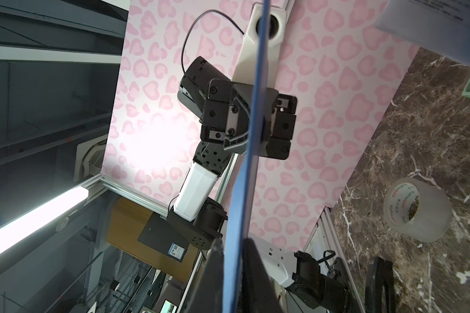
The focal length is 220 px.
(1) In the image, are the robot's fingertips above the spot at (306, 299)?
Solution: Yes.
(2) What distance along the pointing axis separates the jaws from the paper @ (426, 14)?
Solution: Approx. 20.1cm.
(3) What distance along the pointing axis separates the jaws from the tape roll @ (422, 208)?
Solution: Approx. 20.7cm.
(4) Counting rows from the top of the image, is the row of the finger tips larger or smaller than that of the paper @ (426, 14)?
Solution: The row number is larger for the finger tips.
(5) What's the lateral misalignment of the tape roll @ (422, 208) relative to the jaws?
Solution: About 31.9cm right, I think.
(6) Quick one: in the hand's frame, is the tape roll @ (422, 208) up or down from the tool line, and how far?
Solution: It's 18.5cm down.
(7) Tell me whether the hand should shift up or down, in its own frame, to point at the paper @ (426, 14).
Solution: It's up in the gripper's frame.
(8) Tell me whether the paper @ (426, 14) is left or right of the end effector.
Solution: For the paper @ (426, 14), it's right.
